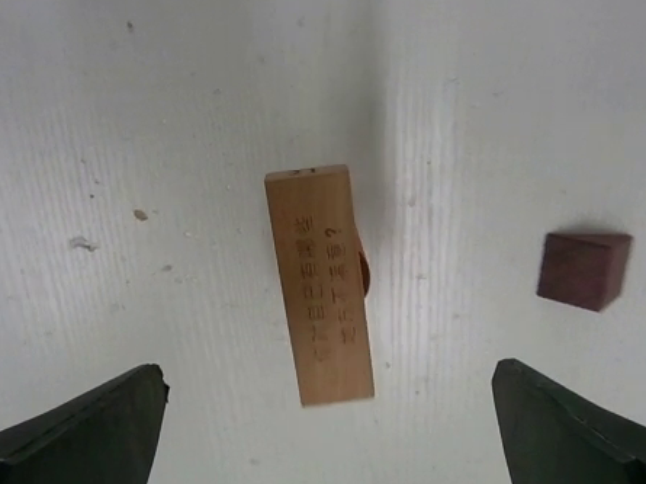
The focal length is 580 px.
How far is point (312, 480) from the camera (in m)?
0.288
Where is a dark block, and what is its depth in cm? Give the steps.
Position in the image: (582, 272)
Edges: (543, 262), (623, 274)
Span in pixels = √((623 − 543)² + (274 − 262)²) = 81 px
Physical span ≈ 3.5 cm
Distance = focal length × physical span / span in pixels = 580 × 3.5 / 81 = 25.1 cm
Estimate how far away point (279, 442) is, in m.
0.279
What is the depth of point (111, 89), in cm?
21.6
